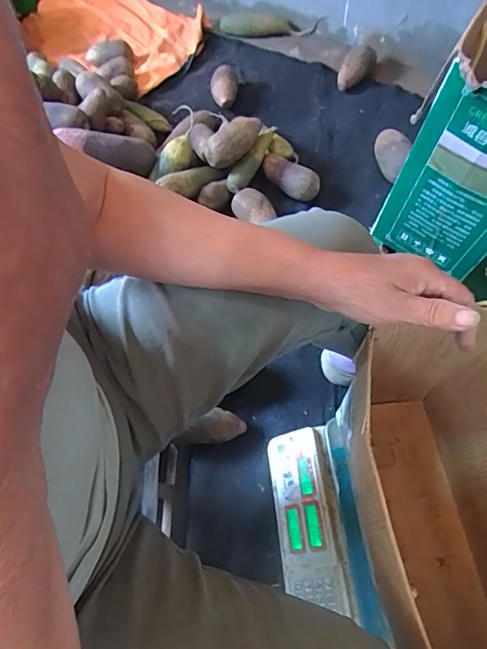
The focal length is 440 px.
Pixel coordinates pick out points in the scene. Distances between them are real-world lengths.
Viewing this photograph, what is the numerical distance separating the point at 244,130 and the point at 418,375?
24.06 inches

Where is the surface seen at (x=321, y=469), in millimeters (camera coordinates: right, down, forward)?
(118, 220, 663)

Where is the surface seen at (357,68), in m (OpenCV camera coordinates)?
(0.281, -0.633, 1.077)

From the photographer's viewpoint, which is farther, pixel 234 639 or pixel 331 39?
pixel 331 39

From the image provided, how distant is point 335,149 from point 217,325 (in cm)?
82.5

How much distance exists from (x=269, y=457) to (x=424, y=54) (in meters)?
1.067

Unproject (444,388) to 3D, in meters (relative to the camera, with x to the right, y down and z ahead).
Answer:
(0.276, 0.087, 0.598)

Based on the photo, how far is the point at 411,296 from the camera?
0.303 m

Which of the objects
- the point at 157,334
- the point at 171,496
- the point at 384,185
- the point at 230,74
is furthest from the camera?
the point at 230,74

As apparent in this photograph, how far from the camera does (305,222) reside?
0.414m

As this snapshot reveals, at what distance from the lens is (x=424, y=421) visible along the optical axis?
64.7cm

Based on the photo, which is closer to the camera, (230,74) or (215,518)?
(215,518)

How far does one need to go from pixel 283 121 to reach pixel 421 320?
3.177ft

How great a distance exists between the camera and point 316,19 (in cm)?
113.4

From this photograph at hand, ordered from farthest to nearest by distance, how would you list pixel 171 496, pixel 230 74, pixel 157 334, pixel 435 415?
pixel 230 74 > pixel 171 496 > pixel 435 415 > pixel 157 334

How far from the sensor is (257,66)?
3.766 ft

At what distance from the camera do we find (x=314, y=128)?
1.073m

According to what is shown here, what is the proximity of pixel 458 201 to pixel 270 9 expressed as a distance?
1003 mm

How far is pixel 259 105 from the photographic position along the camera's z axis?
3.793ft

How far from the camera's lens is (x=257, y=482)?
71.6cm

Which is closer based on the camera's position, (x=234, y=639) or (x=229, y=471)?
(x=234, y=639)

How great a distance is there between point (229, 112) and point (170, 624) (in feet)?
3.471

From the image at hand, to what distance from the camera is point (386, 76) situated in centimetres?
116.4
